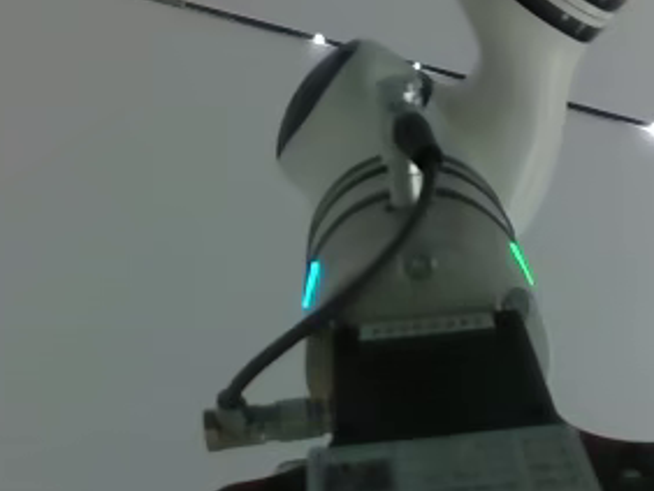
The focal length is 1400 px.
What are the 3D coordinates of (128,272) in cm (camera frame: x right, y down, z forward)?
(-11.3, 1.5, 80.4)

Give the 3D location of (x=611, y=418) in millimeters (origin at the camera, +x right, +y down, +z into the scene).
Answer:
(177, 108, 872)

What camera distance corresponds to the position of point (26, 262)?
2.603ft

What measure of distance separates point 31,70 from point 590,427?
39.7 cm

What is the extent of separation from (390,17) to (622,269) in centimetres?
20.8

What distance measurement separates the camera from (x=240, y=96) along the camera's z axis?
79.0 cm

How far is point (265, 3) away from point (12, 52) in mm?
138

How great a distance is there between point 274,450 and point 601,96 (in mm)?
283

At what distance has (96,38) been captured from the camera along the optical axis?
77.0cm

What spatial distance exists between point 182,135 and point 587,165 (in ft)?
0.775

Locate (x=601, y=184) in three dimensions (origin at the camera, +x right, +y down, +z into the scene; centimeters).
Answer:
(16.1, -3.6, 83.2)

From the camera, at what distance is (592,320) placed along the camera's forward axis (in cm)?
85.4

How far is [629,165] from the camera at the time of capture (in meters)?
0.831

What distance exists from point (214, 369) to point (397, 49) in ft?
0.696

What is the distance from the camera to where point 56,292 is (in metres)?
0.800

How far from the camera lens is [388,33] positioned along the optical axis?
2.604 feet

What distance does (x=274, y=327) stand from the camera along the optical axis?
2.707ft

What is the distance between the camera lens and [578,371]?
86.1 centimetres
